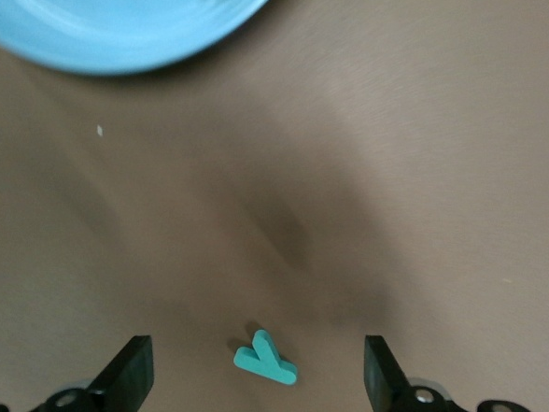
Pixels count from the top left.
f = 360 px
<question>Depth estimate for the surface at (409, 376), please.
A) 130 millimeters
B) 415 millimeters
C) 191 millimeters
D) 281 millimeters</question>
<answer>C)</answer>
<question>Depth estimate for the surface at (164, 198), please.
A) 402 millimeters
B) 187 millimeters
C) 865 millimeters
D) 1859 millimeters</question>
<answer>B)</answer>
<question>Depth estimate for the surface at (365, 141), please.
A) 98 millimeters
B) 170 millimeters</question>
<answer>B)</answer>
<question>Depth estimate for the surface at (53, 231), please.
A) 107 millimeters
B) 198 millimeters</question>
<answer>B)</answer>
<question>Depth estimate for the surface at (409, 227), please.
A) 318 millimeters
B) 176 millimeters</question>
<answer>B)</answer>
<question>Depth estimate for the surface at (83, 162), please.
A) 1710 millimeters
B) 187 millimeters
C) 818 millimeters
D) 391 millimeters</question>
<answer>B)</answer>
